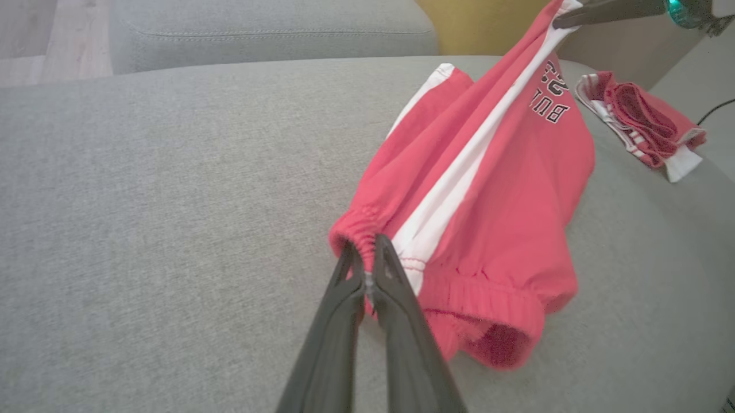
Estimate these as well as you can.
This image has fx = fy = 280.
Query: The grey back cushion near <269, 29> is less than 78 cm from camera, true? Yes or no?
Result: Yes
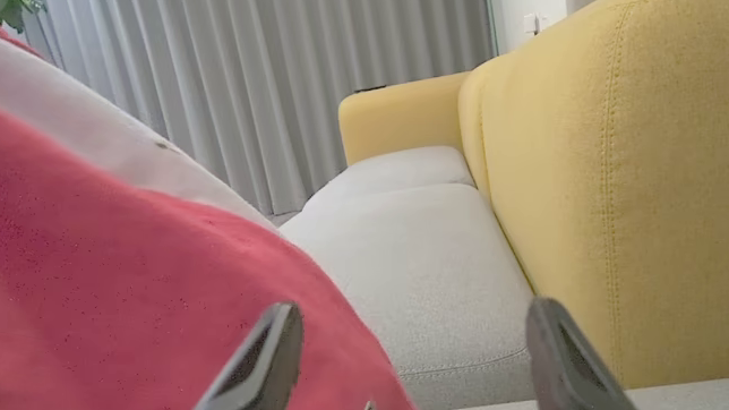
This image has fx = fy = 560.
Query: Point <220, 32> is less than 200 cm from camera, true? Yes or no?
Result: No
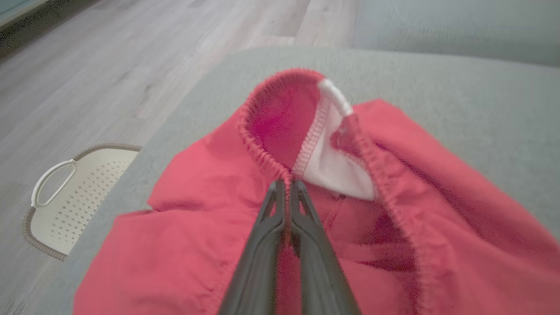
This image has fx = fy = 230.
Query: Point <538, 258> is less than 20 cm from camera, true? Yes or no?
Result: Yes
